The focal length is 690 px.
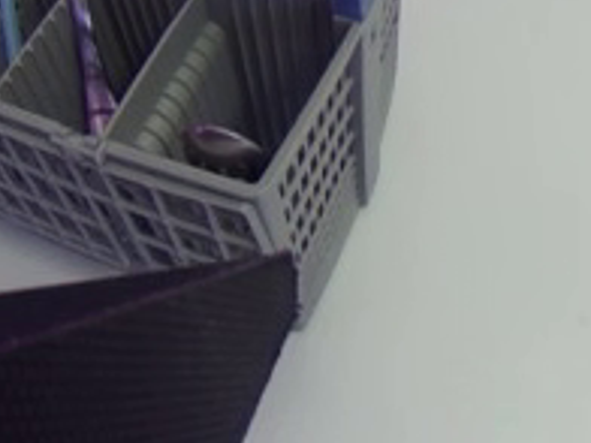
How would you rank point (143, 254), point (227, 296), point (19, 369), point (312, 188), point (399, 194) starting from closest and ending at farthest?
1. point (19, 369)
2. point (227, 296)
3. point (312, 188)
4. point (143, 254)
5. point (399, 194)

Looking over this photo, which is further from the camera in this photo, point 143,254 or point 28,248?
point 28,248

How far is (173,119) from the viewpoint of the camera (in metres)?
0.256

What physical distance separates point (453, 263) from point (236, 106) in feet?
0.371

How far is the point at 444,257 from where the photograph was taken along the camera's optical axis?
290mm

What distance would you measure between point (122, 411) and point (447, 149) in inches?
10.40

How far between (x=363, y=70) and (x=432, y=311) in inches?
4.13

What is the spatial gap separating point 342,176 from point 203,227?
0.219 feet

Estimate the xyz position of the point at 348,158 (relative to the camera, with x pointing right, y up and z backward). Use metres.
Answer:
(0.020, 0.024, -0.262)

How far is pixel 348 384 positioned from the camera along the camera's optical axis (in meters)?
0.269

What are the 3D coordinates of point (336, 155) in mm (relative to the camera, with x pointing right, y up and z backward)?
(15, 24, -247)

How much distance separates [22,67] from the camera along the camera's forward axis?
0.265 meters

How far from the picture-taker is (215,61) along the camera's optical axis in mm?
269

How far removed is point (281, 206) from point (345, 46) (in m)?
0.057

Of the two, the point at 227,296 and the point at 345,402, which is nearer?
the point at 227,296

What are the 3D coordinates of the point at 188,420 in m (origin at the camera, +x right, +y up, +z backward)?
(-0.015, -0.026, -0.088)

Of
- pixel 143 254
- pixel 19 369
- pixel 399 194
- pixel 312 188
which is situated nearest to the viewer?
pixel 19 369

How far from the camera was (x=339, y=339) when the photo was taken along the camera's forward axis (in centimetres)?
27.9

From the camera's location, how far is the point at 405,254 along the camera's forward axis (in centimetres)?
29.3

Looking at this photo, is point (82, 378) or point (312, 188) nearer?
point (82, 378)

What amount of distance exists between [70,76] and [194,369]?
23.8cm

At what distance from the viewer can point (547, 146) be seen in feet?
1.018

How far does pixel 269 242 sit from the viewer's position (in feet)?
0.707
